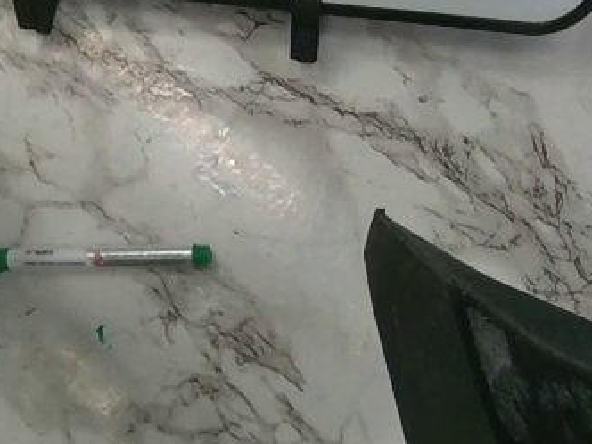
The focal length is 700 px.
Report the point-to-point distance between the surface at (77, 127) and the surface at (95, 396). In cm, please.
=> 13.2 cm.
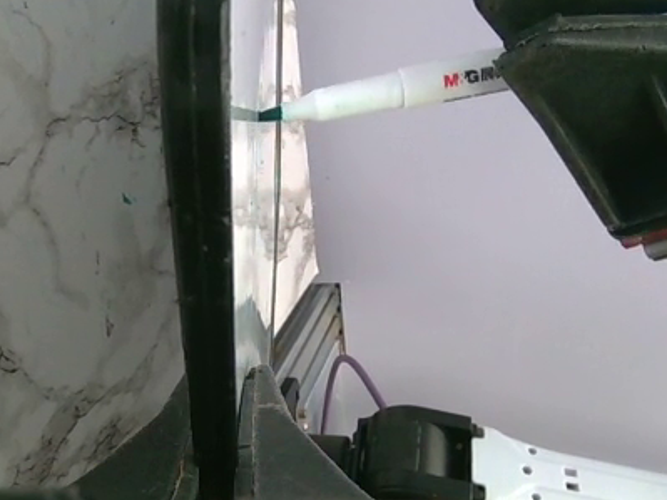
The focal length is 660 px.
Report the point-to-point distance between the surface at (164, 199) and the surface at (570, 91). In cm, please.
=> 23.3 cm.
